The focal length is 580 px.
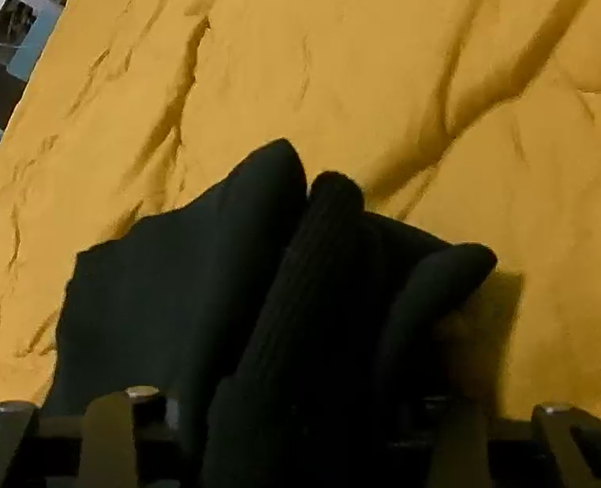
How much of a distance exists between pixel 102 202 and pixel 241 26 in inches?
6.72

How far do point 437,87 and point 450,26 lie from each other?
2.5 cm

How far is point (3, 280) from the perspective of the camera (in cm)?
60.0

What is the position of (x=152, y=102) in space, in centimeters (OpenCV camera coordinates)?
(-11.4, -11.0, 43.9)

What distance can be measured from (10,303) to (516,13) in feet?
1.761

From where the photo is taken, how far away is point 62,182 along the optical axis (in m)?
0.581

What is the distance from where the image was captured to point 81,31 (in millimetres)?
990

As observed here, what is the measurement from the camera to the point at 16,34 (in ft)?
6.557

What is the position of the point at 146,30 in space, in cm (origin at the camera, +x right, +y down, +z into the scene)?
(-17.1, -23.9, 61.5)

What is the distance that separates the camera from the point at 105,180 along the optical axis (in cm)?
45.4

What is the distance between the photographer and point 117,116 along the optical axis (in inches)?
20.43

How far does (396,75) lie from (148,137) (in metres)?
0.248

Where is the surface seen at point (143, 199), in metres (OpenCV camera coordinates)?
(-0.098, -0.027, 0.360)

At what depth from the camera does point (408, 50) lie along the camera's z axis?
20.4cm

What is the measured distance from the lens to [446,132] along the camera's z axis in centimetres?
17.9

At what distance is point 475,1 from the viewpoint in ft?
0.596

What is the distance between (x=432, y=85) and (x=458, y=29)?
0.022 metres
